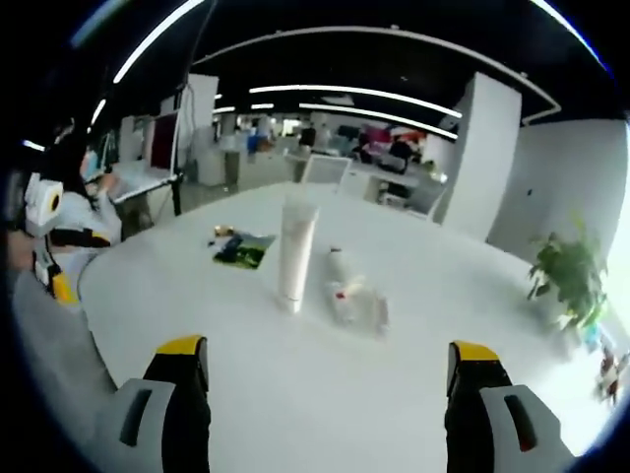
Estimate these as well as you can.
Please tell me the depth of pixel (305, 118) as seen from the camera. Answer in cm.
approx. 473.1 cm
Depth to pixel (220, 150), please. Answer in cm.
approx. 311.3 cm
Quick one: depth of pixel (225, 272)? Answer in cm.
approx. 40.7 cm
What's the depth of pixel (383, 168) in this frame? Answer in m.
approx. 3.176 m
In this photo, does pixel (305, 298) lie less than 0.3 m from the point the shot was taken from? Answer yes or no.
no
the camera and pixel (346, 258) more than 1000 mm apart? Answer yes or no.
no
